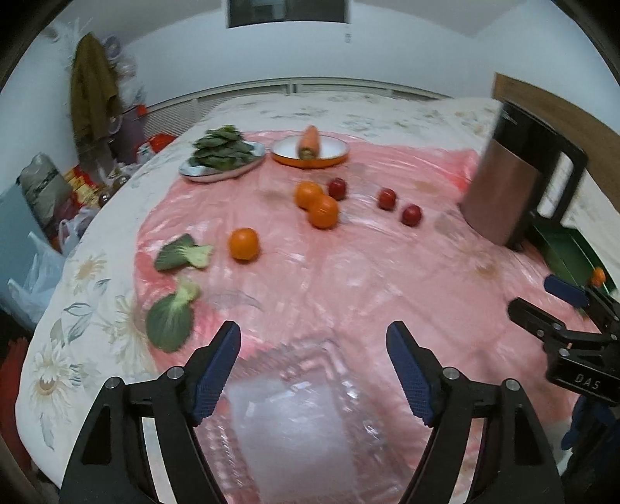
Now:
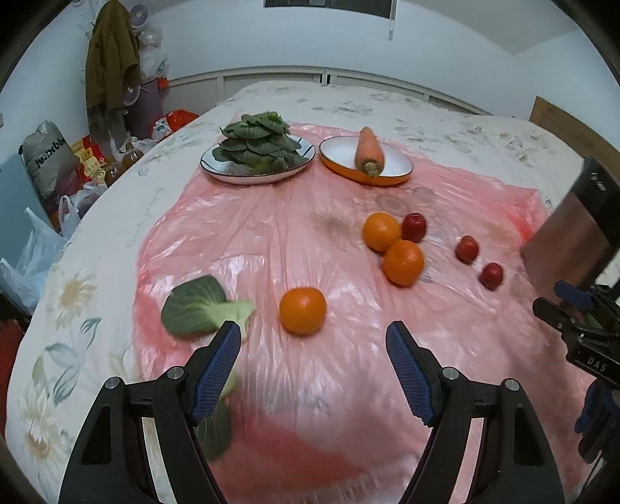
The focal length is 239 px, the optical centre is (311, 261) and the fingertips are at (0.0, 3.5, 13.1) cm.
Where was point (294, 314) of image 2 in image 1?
[235, 245]
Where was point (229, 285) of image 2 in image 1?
[198, 238]
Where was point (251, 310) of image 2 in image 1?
[210, 249]
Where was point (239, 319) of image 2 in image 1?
[203, 255]
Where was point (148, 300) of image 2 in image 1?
[145, 255]
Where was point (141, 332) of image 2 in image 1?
[140, 273]
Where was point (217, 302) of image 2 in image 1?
[189, 247]
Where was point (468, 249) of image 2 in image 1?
[386, 198]
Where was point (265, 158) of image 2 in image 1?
[225, 160]
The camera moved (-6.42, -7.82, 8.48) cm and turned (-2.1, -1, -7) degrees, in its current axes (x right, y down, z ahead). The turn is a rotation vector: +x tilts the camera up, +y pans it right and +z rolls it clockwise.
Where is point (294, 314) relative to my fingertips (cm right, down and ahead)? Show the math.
Same point in image 1: (235, 245)
Lens distortion: small
Without the rotation = (235, 245) rotated by (2.1, 1, 7) degrees = (242, 227)
Parallax in y = 227 - 314 = -87 px
Pixels from centre = 227 - 261 = -34 px
Depth = (focal length * move down - pixels from centre * move ahead) / parallax = (239 * (-7.82) - (-34) * 8.48) / (-87) = (-1868.98 - (-288.32)) / (-87) = -1580.66 / (-87) = 18.2 cm
Right of the camera = (x - centre x) * depth / focal length = (294 - 311) * 18.2 / 239 = -1.3 cm
Down from the camera = (y - centre y) * depth / focal length = (314 - 261) * 18.2 / 239 = 4.0 cm
Offset = (right, down, depth) - fingertips = (-1.3, 4.0, 18.2) - (0.0, 3.5, 13.1) = (-1.3, 0.5, 5.1) cm
If I closed now, would that point be between the fingertips? no
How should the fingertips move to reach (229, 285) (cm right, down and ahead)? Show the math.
Same point in image 1: (198, 238)
Lens distortion: too large to triangulate
Estimated depth ≈ 19.9 cm
Right of the camera ≈ -7.1 cm
Down from the camera ≈ 2.1 cm
Offset = (right, down, depth) - fingertips = (-7.1, 2.1, 19.9) - (0.0, 3.5, 13.1) = (-7.1, -1.4, 6.8) cm
If I closed now, would that point be between the fingertips? no
